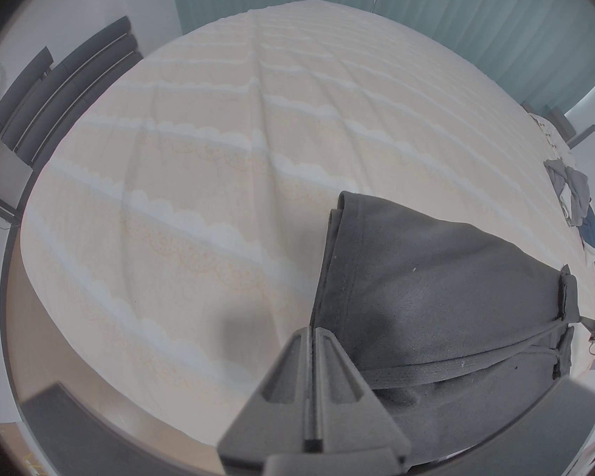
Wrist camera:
Of the spot at pixel (203,329) and the spot at pixel (245,103), the one with the larger depth is the spot at pixel (245,103).
The spot at pixel (179,245) appears at a camera distance of 11.2 cm.
In camera coordinates, the spot at pixel (244,260) has a depth of 11.2 cm.
Looking through the camera, the spot at pixel (177,241) is about 11.2 cm away.
The depth of the spot at pixel (252,339) is 9.9 cm.
Measured from the camera, the spot at pixel (395,277) is 11.5 cm away.
The vector from the spot at pixel (252,339) to the spot at pixel (179,245) has a length of 7.7 cm.
